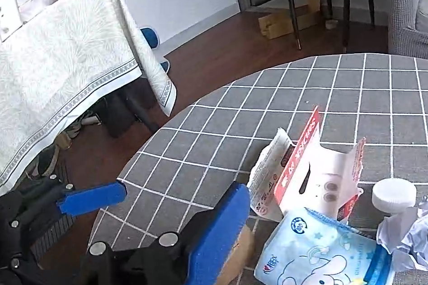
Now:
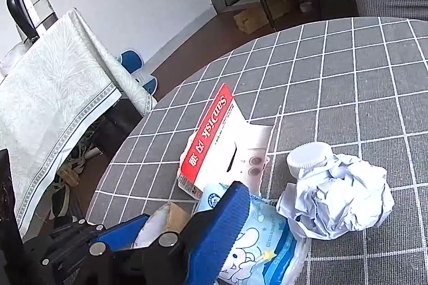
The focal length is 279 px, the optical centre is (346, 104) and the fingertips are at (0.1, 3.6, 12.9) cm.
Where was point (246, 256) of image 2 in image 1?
[334, 283]
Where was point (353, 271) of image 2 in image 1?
out of view
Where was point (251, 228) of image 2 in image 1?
[338, 255]
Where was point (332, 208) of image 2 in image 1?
out of view
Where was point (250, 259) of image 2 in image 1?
out of view
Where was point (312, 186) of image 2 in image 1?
out of view
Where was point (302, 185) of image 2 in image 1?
[421, 222]
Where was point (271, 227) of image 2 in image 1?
[359, 256]
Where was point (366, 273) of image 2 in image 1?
out of view
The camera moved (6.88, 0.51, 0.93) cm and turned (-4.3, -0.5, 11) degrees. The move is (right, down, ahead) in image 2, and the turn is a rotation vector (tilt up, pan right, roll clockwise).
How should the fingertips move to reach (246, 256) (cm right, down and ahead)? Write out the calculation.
In image 1: (334, 283)
Lens distortion: too large to triangulate
Depth by eye ≈ 13.1 cm
Right of the camera ≈ -5.6 cm
Down from the camera ≈ 8.5 cm
From the fingertips = (right, down, depth) − fingertips = (-5.6, 8.5, 13.1) − (0.1, 3.6, 12.9) = (-5.7, 4.9, 0.2) cm
Would the fingertips close on that exact spot? no
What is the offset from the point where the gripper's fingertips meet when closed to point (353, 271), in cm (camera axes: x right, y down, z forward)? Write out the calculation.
In image 1: out of view, so can't triangulate
Depth by eye ≈ 13.0 cm
Right of the camera ≈ 0.4 cm
Down from the camera ≈ 8.9 cm
From the fingertips = (right, down, depth) − fingertips = (0.4, 8.9, 13.0) − (0.1, 3.6, 12.9) = (0.3, 5.3, 0.1) cm
Would the fingertips close on that exact spot? no
